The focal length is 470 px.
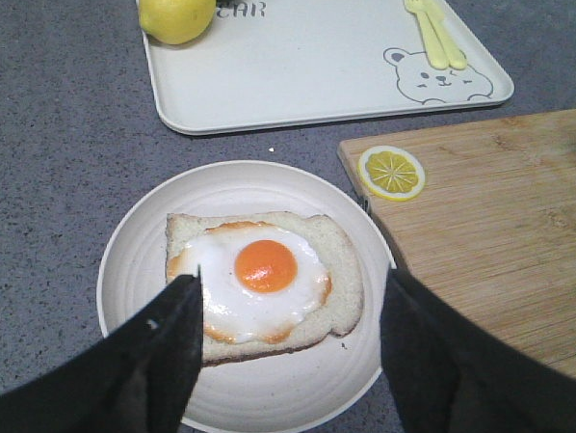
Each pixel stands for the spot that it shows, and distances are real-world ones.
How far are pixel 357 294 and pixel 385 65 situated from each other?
29.0 cm

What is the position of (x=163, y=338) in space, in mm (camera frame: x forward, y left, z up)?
(87, 23, -22)

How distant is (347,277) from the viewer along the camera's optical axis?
1.094 ft

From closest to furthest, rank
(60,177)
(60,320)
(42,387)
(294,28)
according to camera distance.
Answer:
(42,387)
(60,320)
(60,177)
(294,28)

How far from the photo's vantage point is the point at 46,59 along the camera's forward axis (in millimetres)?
441

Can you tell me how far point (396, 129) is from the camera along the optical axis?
45.4 cm

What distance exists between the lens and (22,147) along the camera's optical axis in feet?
1.247

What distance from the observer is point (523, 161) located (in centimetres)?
43.0

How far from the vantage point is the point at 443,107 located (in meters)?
0.473

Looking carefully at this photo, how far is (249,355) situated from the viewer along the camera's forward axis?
0.978 ft

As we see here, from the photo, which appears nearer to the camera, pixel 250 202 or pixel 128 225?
pixel 128 225

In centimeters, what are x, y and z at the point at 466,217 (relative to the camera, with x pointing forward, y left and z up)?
(38.3, -14.4, -0.1)

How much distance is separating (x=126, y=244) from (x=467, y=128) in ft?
1.055

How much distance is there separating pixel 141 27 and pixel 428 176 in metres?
0.330

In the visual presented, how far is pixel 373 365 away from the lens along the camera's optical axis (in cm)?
29.9

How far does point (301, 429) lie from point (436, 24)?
1.597ft

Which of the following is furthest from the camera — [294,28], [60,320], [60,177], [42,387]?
[294,28]

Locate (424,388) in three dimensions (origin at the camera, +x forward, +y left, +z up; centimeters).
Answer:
(9.2, -2.6, -3.2)

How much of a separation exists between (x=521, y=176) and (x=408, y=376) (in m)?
0.374

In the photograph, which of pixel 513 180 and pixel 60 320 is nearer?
pixel 60 320

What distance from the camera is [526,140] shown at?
0.447m

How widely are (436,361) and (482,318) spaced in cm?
27.2
